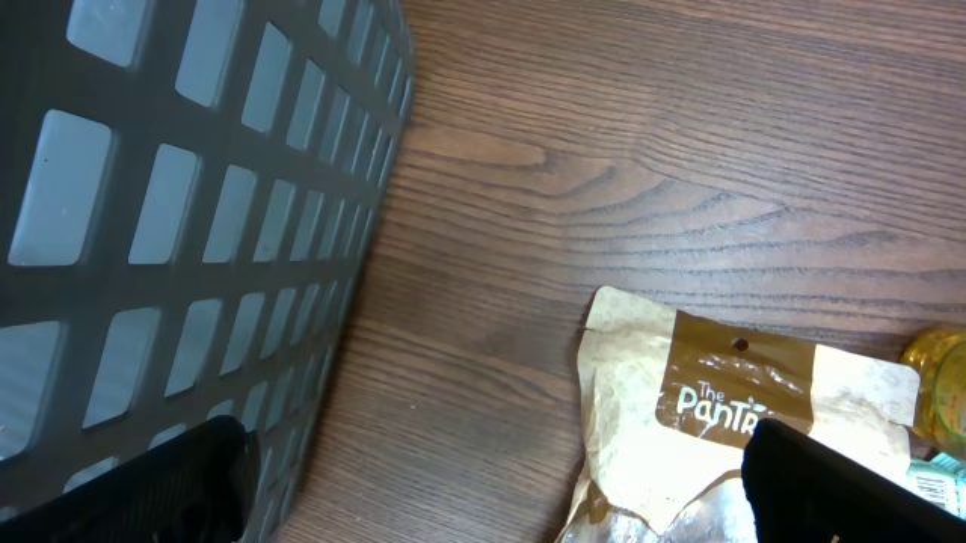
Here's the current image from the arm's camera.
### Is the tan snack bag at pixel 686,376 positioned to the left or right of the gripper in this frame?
Right, no doubt.

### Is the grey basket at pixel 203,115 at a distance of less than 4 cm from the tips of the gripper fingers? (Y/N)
N

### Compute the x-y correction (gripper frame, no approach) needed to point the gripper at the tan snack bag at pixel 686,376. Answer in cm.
Go 9.9 cm right and 7.9 cm down.

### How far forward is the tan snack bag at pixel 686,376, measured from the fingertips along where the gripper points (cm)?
The tan snack bag at pixel 686,376: 12.3 cm.

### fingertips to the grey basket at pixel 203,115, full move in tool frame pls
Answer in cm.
It's 6.4 cm left, 5.6 cm up and 4.5 cm forward.

